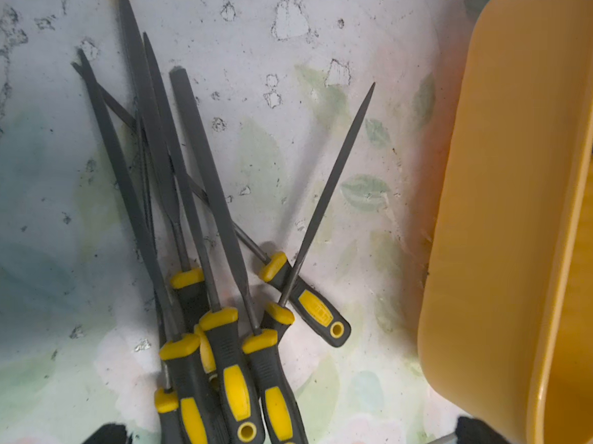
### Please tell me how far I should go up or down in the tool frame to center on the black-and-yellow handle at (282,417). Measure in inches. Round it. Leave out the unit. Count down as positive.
2

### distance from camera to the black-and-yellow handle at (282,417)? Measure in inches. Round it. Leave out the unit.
6

